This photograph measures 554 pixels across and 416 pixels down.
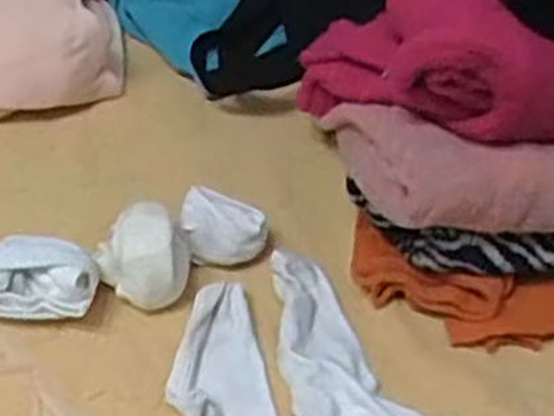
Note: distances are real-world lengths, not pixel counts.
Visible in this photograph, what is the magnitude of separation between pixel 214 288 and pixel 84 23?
31.3cm

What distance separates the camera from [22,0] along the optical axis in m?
0.86

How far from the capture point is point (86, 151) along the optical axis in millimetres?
873

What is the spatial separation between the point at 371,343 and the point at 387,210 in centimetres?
11.3

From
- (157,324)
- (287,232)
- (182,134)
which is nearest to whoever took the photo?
(157,324)

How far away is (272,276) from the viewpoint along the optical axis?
2.476 feet

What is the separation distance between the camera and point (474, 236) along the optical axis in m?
0.70

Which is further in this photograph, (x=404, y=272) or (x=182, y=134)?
(x=182, y=134)

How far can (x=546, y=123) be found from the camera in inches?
26.45

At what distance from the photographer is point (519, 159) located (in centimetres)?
67.1

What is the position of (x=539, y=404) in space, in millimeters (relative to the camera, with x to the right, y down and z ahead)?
(197, 148, 703)

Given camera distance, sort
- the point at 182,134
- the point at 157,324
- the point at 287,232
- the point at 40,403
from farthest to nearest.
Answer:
the point at 182,134, the point at 287,232, the point at 157,324, the point at 40,403

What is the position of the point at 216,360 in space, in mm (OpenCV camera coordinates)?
(-46, 115, 689)

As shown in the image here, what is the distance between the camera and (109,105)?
89.2 cm

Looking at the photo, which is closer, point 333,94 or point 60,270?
point 60,270

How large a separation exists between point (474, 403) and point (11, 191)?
445 millimetres

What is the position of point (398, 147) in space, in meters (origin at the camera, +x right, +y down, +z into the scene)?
(0.089, -0.044, 0.689)

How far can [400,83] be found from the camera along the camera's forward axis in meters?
0.65

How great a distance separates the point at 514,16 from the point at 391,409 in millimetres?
291

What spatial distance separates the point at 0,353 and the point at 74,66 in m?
0.31

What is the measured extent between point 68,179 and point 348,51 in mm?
287

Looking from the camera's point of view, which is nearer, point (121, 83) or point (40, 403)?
point (40, 403)

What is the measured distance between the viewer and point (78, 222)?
2.762 feet
